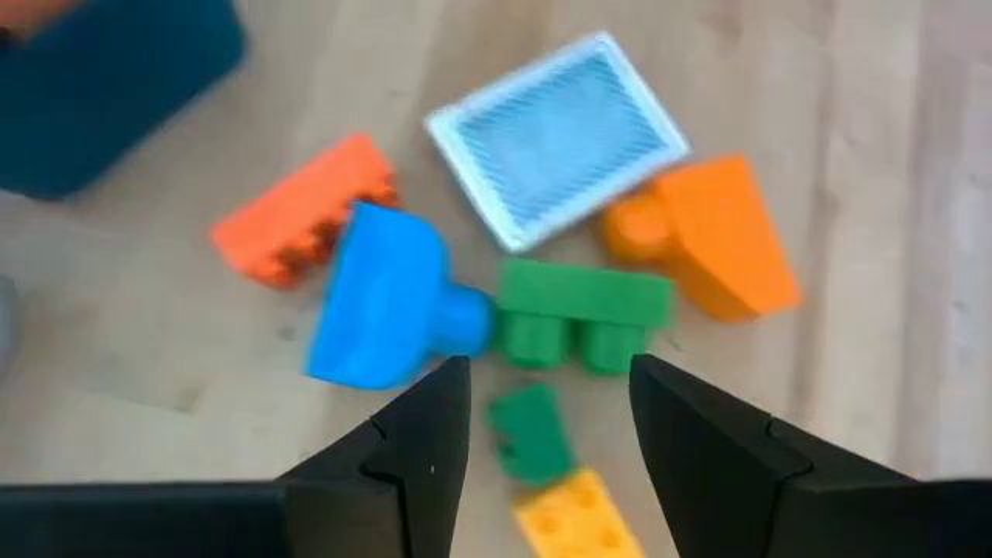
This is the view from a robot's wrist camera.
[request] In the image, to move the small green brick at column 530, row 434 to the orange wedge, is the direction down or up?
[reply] up
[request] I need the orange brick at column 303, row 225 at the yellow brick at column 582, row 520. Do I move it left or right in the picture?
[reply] right
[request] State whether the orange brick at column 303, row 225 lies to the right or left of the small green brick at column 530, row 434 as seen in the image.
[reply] left
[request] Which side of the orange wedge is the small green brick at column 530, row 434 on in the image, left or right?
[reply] left
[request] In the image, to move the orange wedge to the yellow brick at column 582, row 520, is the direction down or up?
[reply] down
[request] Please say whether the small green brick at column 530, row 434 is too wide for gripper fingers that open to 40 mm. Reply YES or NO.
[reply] NO
